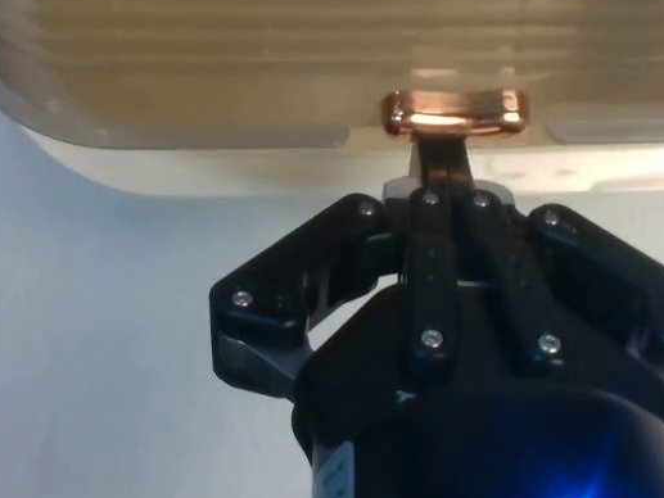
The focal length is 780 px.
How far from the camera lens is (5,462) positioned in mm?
521

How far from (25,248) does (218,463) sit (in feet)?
0.618

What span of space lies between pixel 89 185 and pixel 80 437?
0.170 metres

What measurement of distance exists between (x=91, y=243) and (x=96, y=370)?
0.085 meters

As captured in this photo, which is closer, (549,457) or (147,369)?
(549,457)

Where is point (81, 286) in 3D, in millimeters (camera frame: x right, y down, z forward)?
(-158, 24, 493)

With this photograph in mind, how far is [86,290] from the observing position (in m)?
0.493

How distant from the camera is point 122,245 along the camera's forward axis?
0.487 metres

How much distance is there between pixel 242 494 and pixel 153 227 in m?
0.192

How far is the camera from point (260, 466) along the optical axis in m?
0.521

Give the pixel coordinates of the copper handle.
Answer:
(452, 112)

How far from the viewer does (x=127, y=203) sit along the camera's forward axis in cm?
48.0

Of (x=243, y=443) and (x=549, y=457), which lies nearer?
(x=549, y=457)

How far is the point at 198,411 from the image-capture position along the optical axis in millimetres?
512

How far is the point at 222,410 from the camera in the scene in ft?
1.679

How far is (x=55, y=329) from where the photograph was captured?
49.9 centimetres

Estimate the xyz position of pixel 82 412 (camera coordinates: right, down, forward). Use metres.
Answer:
(-0.165, 0.108, 0.513)

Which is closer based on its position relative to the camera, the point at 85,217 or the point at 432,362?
the point at 432,362
